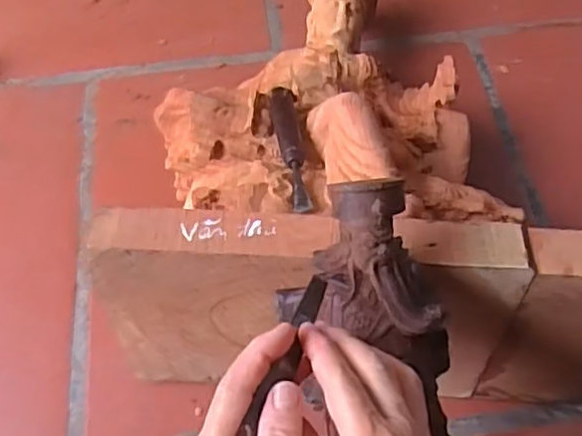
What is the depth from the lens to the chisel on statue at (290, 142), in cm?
59.7
